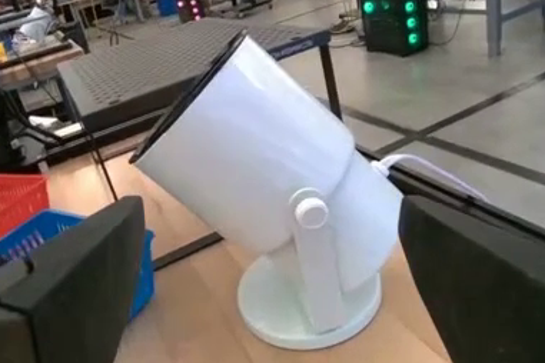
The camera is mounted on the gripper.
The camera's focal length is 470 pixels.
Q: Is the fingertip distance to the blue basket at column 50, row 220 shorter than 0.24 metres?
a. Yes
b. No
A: b. No
